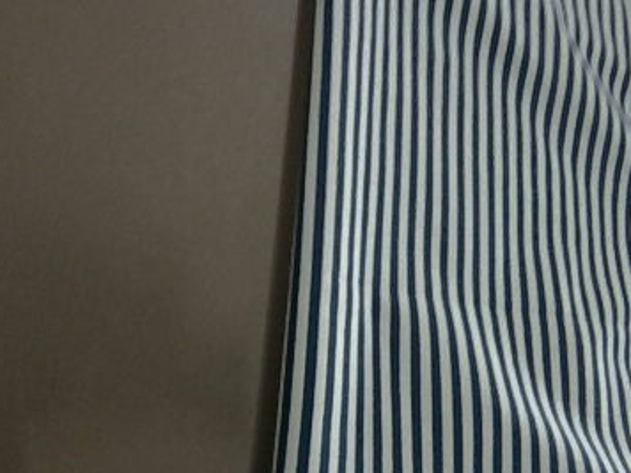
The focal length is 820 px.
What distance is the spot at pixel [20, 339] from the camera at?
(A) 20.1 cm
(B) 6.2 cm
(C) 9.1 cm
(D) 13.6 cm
A
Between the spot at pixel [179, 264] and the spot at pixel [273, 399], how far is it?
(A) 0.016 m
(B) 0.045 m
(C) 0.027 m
B
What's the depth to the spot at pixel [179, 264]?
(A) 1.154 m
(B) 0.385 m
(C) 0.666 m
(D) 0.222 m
D
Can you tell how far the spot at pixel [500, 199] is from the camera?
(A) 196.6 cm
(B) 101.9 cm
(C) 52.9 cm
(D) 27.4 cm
D
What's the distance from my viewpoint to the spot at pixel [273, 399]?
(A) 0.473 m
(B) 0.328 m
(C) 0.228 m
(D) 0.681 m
C
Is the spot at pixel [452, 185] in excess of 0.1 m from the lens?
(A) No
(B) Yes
B
